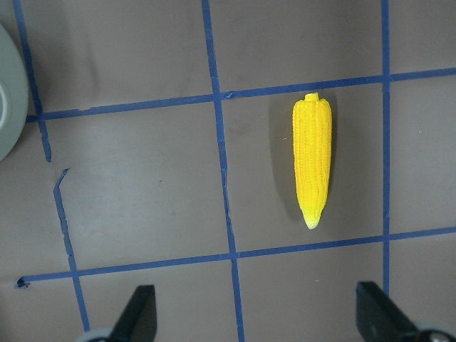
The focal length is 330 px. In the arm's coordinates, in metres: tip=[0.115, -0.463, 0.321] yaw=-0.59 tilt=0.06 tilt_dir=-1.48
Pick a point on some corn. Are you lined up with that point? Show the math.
Corn: pixel (311, 110)
Where the gripper would land: (231, 178)
Offset right in the picture ≈ 0.102 m
Offset up in the picture ≈ 0.095 m
Picture right, in the arm's axes = (cos(yaw), sin(yaw)) = (cos(-0.59), sin(-0.59)) = (0.831, -0.556)
Picture up, in the arm's axes = (-sin(yaw), cos(yaw)) = (0.556, 0.831)
Move = offset right × picture right + offset up × picture up = 0.102 × (0.831, -0.556) + 0.095 × (0.556, 0.831) = (0.138, 0.022) m
New position = tip + move = (0.115, -0.463) + (0.138, 0.022) = (0.253, -0.441) m
Distance to move = √(0.138² + 0.022²) = 0.140 m
Lined up (within 0.02 m)? 0.140 ≥ 0.02, so no
